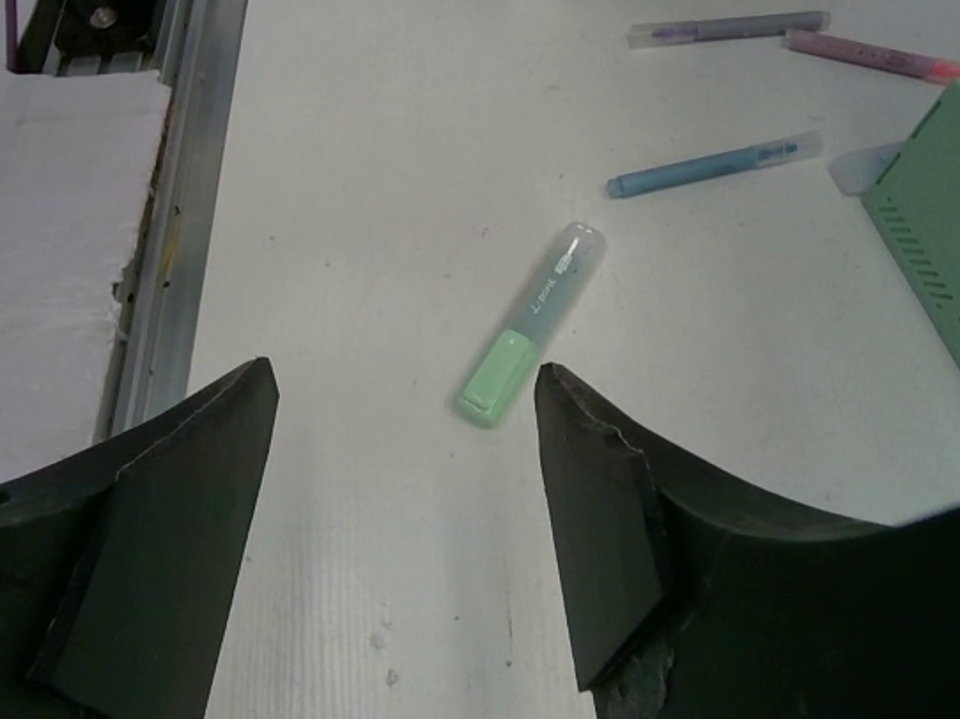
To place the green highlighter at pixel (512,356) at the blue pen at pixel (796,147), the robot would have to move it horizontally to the right in the image.
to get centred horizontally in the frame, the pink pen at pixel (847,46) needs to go left.
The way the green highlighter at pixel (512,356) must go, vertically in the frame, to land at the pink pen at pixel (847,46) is up.
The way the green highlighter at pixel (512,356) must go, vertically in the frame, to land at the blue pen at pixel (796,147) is up.
